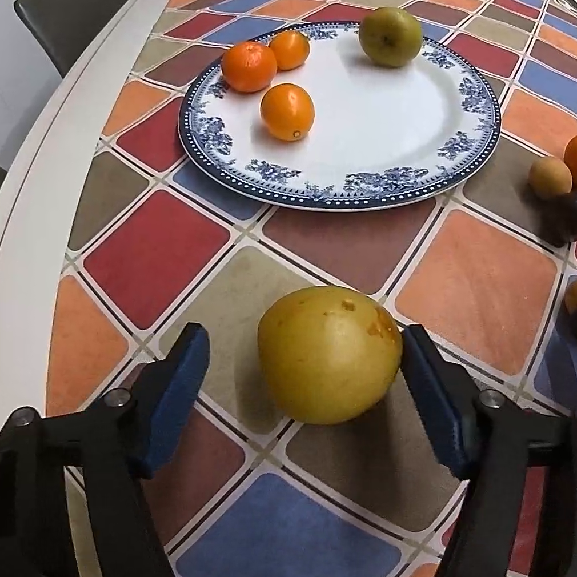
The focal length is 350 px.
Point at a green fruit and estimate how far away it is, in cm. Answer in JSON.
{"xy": [391, 35], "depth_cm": 21.5}
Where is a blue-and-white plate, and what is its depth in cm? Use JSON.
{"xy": [393, 136], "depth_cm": 20.0}
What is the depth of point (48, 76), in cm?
82.5
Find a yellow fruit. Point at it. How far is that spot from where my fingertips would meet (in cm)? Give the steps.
Where the fingertips would meet: pixel (302, 331), depth ~ 13.1 cm
Yellow fruit: pixel (330, 350), depth ~ 9.7 cm
Ahead = object depth - fingertip depth = 9.7 - 13.1 = -3.4 cm
Right of the fingertips ~ 0.8 cm
Down from the fingertips ~ -0.3 cm
Total distance = sqrt(ahead**2 + right**2 + down**2) = sqrt((-3.4)**2 + 0.8**2 + (-0.3)**2) = 3.5 cm
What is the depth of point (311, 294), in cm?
11.0
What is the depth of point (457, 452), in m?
0.062
